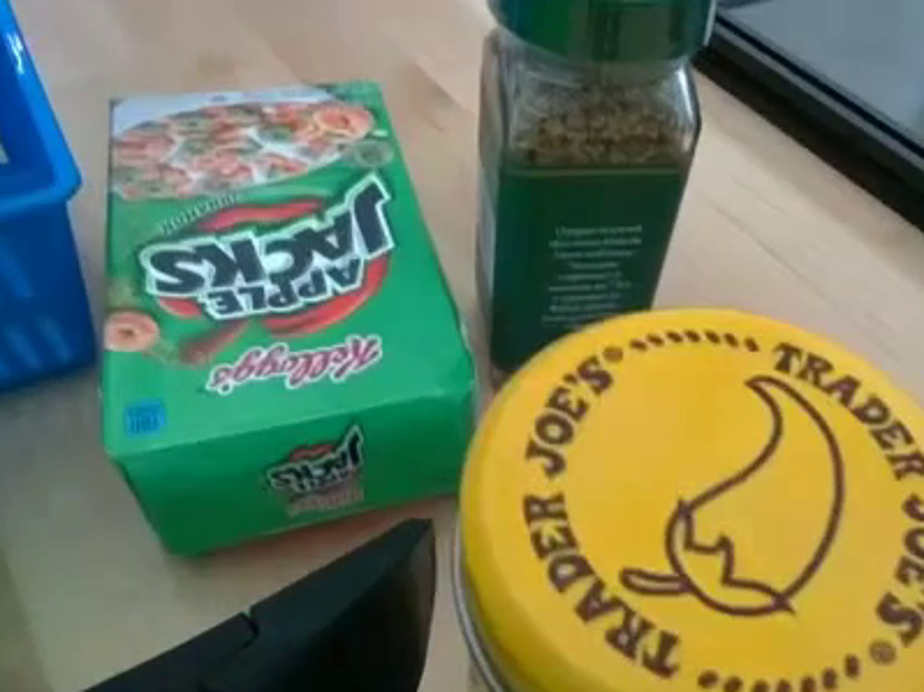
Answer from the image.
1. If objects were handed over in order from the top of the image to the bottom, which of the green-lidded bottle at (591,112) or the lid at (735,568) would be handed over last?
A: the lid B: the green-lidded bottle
A: the lid
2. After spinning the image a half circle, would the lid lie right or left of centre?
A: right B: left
B: left
